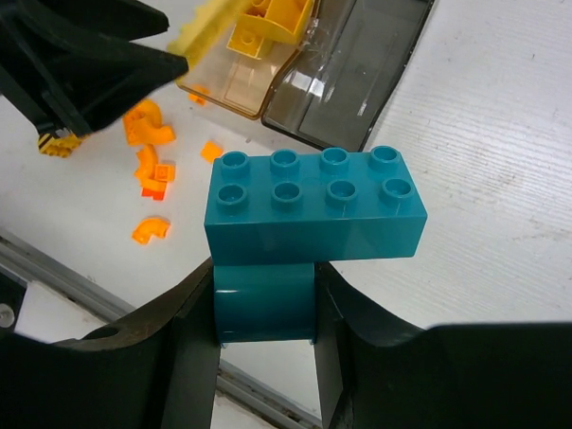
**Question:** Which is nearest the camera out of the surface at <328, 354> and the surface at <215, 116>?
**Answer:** surface at <328, 354>

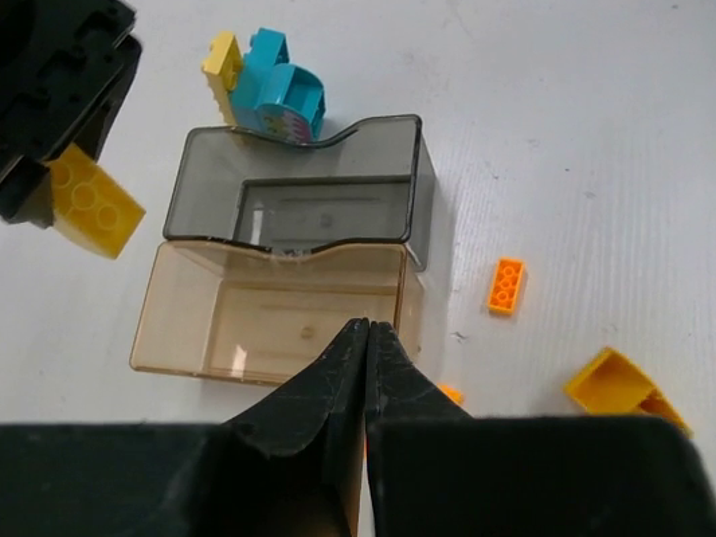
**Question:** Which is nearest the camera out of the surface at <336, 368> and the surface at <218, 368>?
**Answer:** surface at <336, 368>

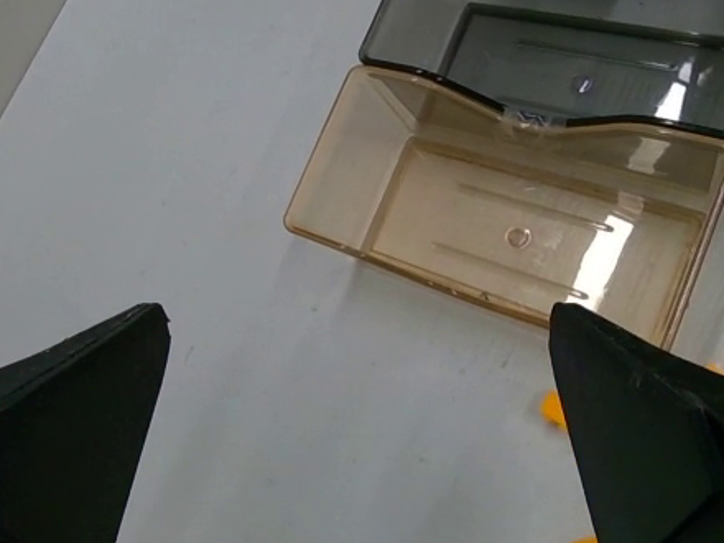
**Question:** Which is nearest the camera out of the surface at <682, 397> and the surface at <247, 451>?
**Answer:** surface at <682, 397>

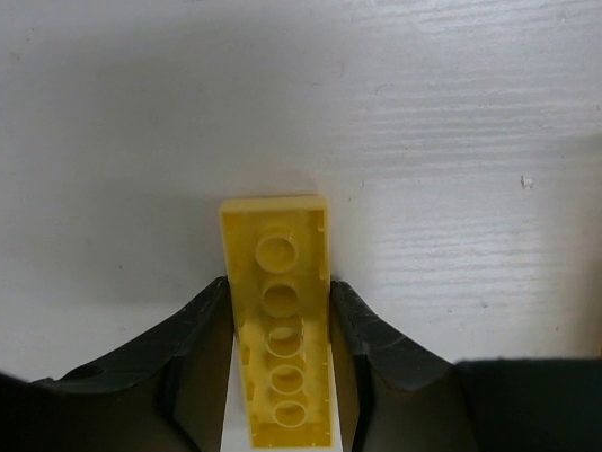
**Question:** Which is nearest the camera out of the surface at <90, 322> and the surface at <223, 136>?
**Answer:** surface at <223, 136>

